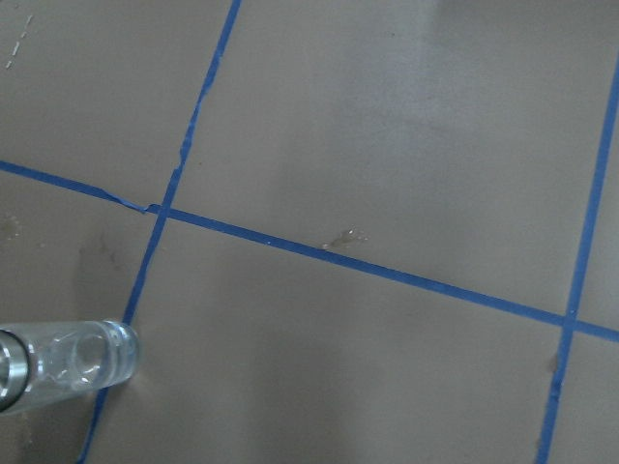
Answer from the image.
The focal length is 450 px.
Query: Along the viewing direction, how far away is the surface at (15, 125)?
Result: It's 48.5 centimeters away.
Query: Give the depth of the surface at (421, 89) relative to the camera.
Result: 45.5 centimeters.
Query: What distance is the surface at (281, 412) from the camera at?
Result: It's roughly 41.5 centimeters from the lens.
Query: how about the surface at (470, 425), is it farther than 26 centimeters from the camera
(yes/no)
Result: Yes.
